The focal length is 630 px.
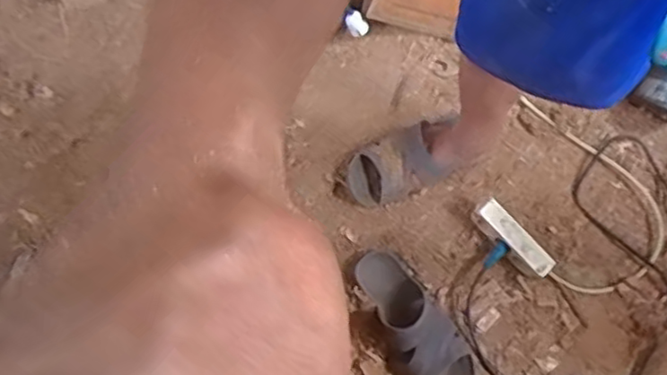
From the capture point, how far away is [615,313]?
1105 mm

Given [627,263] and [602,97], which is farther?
[627,263]

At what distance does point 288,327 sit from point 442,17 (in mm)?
1202

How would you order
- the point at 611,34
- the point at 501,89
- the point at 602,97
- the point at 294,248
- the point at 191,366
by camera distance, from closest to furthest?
the point at 191,366, the point at 294,248, the point at 611,34, the point at 602,97, the point at 501,89

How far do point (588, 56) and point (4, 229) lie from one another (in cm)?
101.6

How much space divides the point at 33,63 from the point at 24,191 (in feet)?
0.86

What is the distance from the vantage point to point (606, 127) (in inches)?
47.06

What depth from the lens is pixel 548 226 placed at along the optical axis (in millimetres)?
1152

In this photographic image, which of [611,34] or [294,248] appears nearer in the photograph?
[294,248]

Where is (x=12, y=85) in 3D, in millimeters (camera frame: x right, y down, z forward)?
(-630, -200, 1206)

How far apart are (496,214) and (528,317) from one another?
183mm

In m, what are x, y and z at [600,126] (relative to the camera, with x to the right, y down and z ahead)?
(0.497, -0.113, 1.193)

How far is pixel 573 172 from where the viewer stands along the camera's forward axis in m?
1.19

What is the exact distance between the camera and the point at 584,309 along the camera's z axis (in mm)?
1107

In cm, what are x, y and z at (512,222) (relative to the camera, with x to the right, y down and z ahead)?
(30.9, 6.2, 110.3)

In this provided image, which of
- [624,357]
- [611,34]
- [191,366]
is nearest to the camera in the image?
[191,366]

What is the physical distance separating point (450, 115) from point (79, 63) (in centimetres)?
74.3

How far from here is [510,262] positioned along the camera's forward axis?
3.679ft

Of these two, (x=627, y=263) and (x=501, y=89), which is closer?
(x=501, y=89)

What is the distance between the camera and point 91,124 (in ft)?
3.77

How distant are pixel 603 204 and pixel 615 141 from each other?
0.12 metres

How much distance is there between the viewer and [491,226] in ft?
3.66

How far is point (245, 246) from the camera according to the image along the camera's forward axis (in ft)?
0.36
